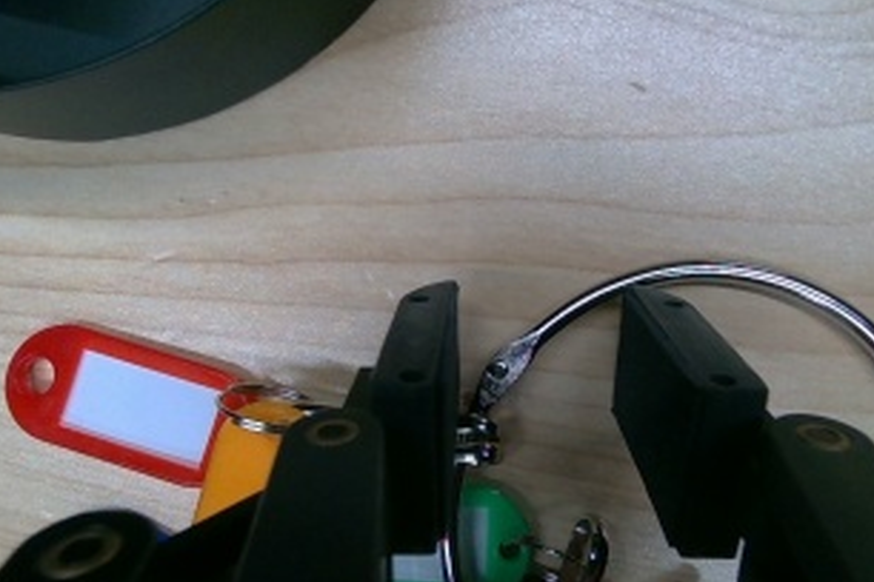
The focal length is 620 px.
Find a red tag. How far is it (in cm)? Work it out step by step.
Position in the image: (112, 395)
Endpoints: (11, 361), (214, 429)
Size in pixels = √((214 - 11)² + (429 - 361)²) = 214 px
Physical size ≈ 4.0 cm
Distance = focal length · physical size / size in pixels = 620 · 4.0 / 214 = 11.6 cm
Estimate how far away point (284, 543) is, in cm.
5.3
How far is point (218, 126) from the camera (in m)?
0.110
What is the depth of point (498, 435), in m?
0.112
